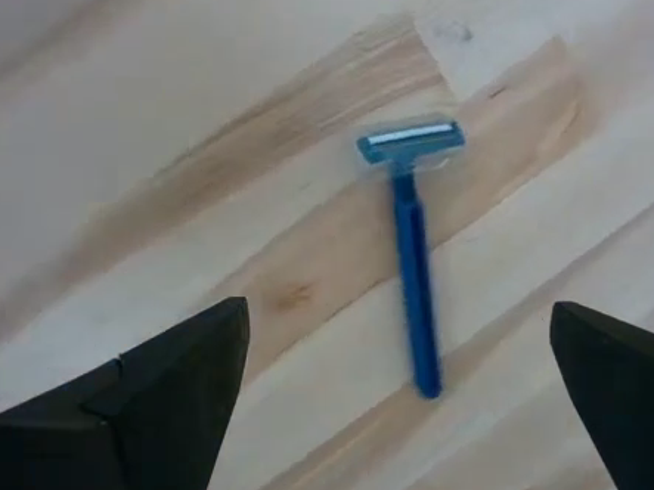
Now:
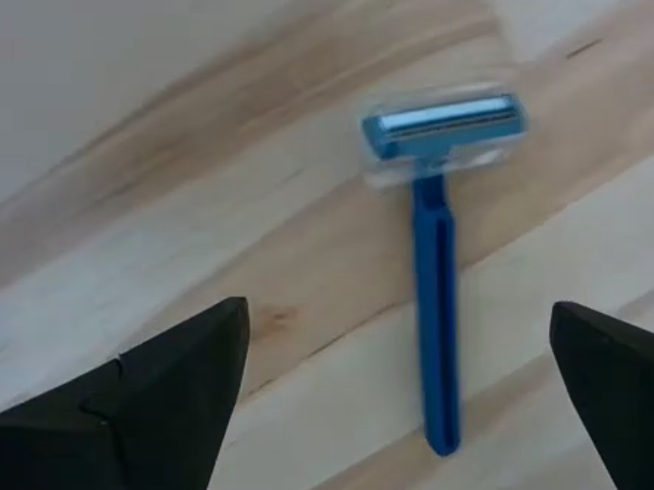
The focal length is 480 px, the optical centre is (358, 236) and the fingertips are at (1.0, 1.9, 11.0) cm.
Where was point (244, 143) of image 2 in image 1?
[274, 161]
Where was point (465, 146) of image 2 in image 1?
[426, 156]
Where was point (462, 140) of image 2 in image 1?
[424, 151]
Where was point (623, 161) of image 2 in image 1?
[537, 166]
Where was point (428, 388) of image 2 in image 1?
[415, 347]
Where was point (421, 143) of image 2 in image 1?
[397, 152]
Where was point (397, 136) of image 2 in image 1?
[380, 148]
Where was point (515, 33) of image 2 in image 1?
[454, 83]
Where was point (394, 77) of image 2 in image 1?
[375, 114]
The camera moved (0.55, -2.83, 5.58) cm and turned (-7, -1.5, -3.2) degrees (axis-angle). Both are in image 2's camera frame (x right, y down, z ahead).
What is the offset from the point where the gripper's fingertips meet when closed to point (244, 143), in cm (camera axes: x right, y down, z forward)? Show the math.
Match in image 1: (274, 161)
Lens distortion: small
With the camera's turn undone = (274, 161) rotated by (7, 1.5, 3.2) degrees = (291, 96)
Parallax in x = 291 - 244 = 47 px
Pixels from centre = 291 - 358 = -67 px
Depth = (focal length * move right - pixels from centre * move ahead) / parallax = (480 * 0.55 - (-67) * 5.58) / 47 = (264 - (-373.86)) / 47 = 637.86 / 47 = 13.6 cm
Right of the camera = (x - centre x) * depth / focal length = (244 - 358) * 13.6 / 480 = -3.2 cm
Down from the camera = (y - centre y) * depth / focal length = (143 - 236) * 13.6 / 480 = -2.6 cm
From the fingertips = (right, down, depth) - fingertips = (-3.2, -2.6, 13.6) - (1.0, 1.9, 11.0) = (-4.2, -4.5, 2.6) cm
Between the fingers? no
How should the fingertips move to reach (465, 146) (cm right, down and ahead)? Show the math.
Match in image 1: (426, 156)
Lens distortion: small
With the camera's turn undone = (426, 156) rotated by (7, 1.5, 3.2) degrees = (447, 98)
Parallax in y = 98 - 146 = -48 px
Pixels from centre = 98 - 236 = -138 px
Depth = (focal length * move down - pixels from centre * move ahead) / parallax = (480 * (-2.83) - (-138) * 5.58) / (-48) = (-1358.4 - (-770.04)) / (-48) = -588.36 / (-48) = 12.3 cm
Right of the camera = (x - centre x) * depth / focal length = (465 - 358) * 12.3 / 480 = 2.7 cm
Down from the camera = (y - centre y) * depth / focal length = (146 - 236) * 12.3 / 480 = -2.3 cm
From the fingertips = (right, down, depth) - fingertips = (2.7, -2.3, 12.3) - (1.0, 1.9, 11.0) = (1.7, -4.2, 1.3) cm
Between the fingers? no
